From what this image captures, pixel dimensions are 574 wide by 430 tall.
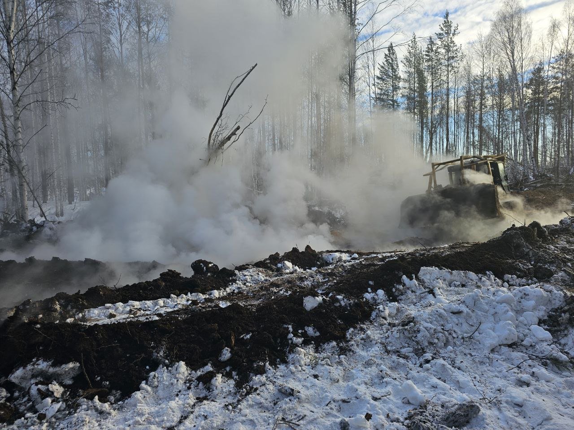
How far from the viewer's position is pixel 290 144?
860 inches

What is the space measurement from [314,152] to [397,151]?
7.63m

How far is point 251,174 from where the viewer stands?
469 inches

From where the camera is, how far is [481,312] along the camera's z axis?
324 centimetres

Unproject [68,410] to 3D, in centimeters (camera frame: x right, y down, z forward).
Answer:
(-167, 149, 224)

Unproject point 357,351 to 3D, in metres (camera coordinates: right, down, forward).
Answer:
(0.71, 1.37, 2.94)

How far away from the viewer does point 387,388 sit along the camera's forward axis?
2441 millimetres

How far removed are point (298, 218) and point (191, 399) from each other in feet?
27.7

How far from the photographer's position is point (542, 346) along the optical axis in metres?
2.78

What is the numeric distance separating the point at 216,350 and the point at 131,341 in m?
0.81

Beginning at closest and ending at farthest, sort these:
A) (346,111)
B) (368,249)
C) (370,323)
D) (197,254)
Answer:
(370,323), (197,254), (368,249), (346,111)

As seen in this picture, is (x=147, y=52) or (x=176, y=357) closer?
(x=176, y=357)

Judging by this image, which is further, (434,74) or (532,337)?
(434,74)

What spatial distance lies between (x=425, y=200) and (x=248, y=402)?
28.7ft

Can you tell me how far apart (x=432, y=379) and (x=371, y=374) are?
0.50 metres

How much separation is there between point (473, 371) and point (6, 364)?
397 centimetres

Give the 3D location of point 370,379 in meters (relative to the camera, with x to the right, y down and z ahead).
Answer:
(0.72, 1.43, 2.56)

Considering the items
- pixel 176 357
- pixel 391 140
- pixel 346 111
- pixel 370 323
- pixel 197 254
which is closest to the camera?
pixel 176 357

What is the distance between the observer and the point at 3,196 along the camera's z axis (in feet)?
53.4

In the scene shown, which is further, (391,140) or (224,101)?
(391,140)

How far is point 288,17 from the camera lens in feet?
45.9

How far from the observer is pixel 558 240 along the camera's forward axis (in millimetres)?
5254

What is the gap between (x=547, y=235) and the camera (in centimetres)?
525
